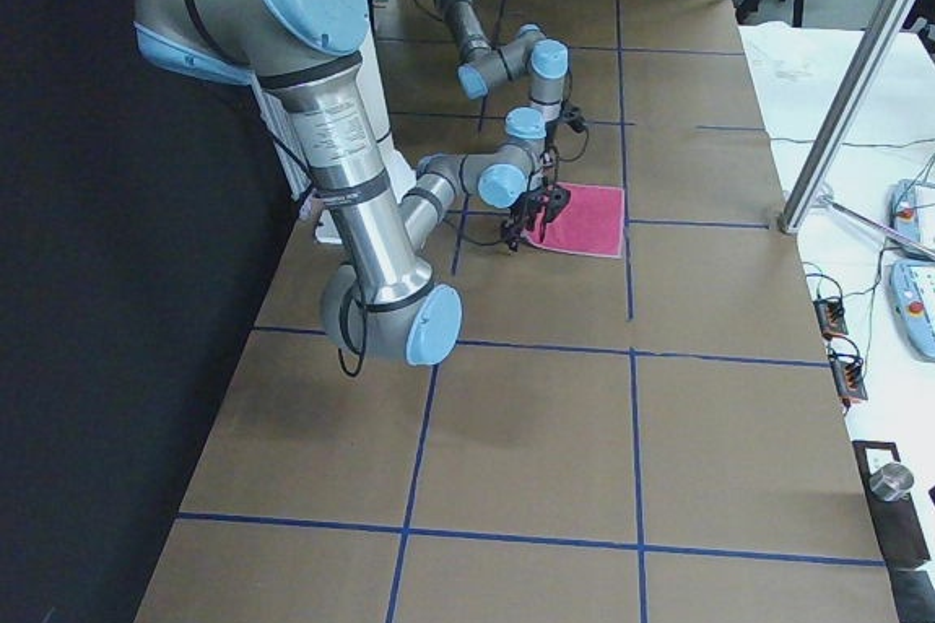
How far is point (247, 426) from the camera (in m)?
1.130
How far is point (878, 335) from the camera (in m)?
1.387
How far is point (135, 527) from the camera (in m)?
1.083
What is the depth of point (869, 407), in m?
1.280
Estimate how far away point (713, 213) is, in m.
1.475
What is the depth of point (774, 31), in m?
2.184
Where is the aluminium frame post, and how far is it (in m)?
(893, 7), 1.018 m
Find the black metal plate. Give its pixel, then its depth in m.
(898, 526), 1.063 m
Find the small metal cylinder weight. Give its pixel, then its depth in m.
(895, 480), 1.087 m
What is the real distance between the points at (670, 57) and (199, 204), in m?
1.480
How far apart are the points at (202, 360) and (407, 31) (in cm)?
134.2
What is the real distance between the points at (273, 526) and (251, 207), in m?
0.787
